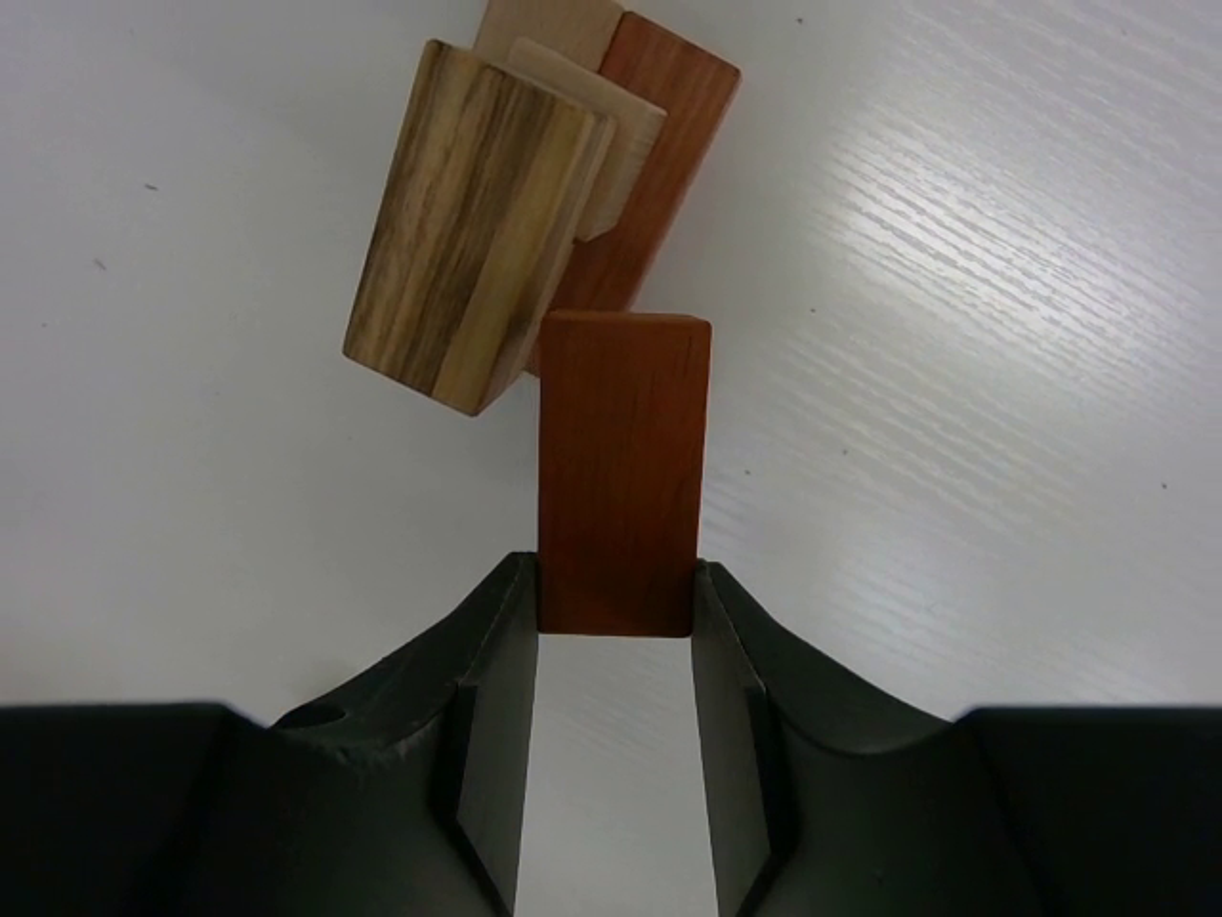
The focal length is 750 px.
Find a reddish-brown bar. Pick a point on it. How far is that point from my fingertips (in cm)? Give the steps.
Where the fingertips would meet: at (610, 577), depth ≈ 14.9 cm
Reddish-brown bar: at (625, 377), depth ≈ 12.9 cm
Ahead = object depth - fingertip depth = 12.9 - 14.9 = -2.0 cm
Right of the fingertips ≈ 0.3 cm
Down from the fingertips ≈ -3.7 cm
Straight-line distance = √(ahead² + right² + down²) = √((-2.0)² + 0.3² + (-3.7)²) = 4.2 cm
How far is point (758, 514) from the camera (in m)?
0.224
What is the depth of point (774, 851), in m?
0.069
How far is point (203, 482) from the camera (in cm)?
25.6
